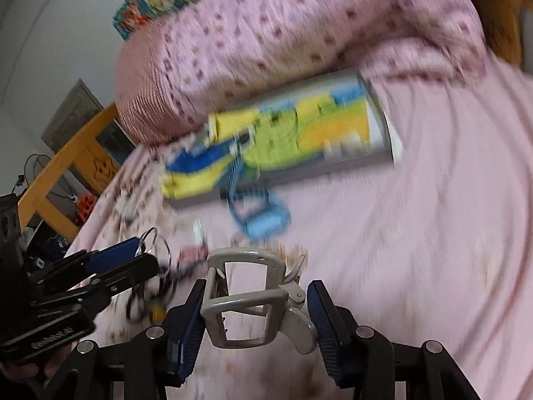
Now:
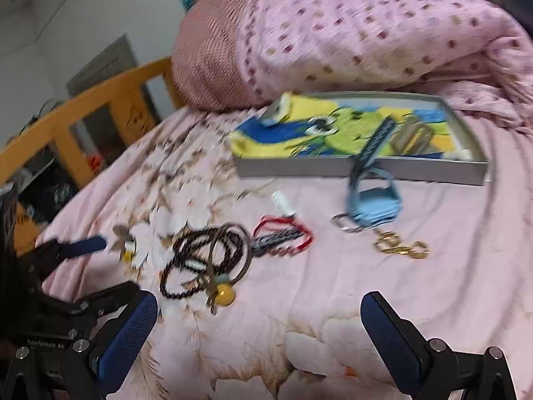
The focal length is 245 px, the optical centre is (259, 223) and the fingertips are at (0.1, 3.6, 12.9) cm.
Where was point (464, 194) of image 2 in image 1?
[363, 184]
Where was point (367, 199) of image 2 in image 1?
[253, 219]
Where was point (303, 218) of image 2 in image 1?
[211, 242]
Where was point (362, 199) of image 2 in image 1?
[249, 219]
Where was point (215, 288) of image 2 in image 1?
[152, 310]
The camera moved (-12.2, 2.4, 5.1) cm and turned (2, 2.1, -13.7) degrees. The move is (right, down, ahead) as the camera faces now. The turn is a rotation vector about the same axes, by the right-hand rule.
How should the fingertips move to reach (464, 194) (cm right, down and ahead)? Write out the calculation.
In image 1: (363, 184)
Lens distortion: too large to triangulate
Estimated depth ≈ 20.3 cm
Right of the camera ≈ 23.2 cm
Down from the camera ≈ -3.2 cm
Offset = (right, down, depth) - fingertips = (23.2, -3.2, 20.3) - (0.1, 3.6, 12.9) = (23.1, -6.8, 7.4) cm
Would closing now pinch that exact spot? no
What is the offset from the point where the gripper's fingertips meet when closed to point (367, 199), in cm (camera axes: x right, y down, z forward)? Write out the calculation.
In image 1: (253, 219)
Lens distortion: small
Without the rotation = (253, 219) rotated by (-2, -2.1, 13.7) degrees = (244, 225)
Parallax in x = 244 - 367 = -123 px
Pixels from centre = 244 - 259 = -15 px
Depth = (focal length * move right - pixels from centre * move ahead) / parallax = (245 * (-12.2) - (-15) * 5.1) / (-123) = (-2989 - (-76.5)) / (-123) = -2912.5 / (-123) = 23.7 cm
Right of the camera ≈ 11.2 cm
Down from the camera ≈ -2.4 cm
Offset = (right, down, depth) - fingertips = (11.2, -2.4, 23.7) - (0.1, 3.6, 12.9) = (11.1, -6.0, 10.8) cm
Would closing now pinch that exact spot? no
